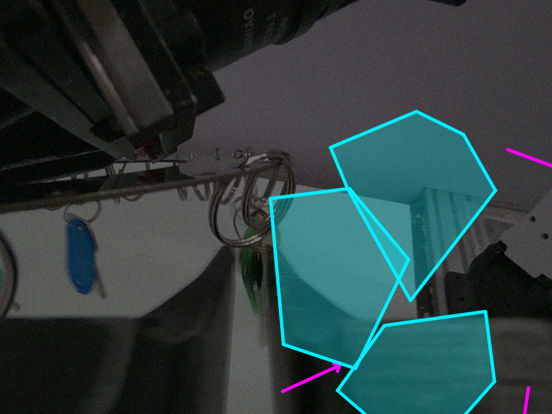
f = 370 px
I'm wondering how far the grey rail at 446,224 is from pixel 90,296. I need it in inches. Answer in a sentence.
As the crow flies, pixel 90,296 to the grey rail at 446,224 is 22.0 inches.
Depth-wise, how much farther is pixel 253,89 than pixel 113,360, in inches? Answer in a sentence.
Seen from the camera, pixel 253,89 lies further off than pixel 113,360 by about 25.1 inches.
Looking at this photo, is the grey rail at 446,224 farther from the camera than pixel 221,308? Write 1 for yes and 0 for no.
1
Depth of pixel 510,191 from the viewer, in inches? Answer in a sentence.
As far as I can tell, pixel 510,191 is 26.9 inches from the camera.
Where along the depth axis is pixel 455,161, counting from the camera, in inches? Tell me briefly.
The depth of pixel 455,161 is 26.5 inches.
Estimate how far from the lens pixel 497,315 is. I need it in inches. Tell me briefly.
The distance from the camera to pixel 497,315 is 15.2 inches.
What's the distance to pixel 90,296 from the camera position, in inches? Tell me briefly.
Pixel 90,296 sits 18.6 inches from the camera.
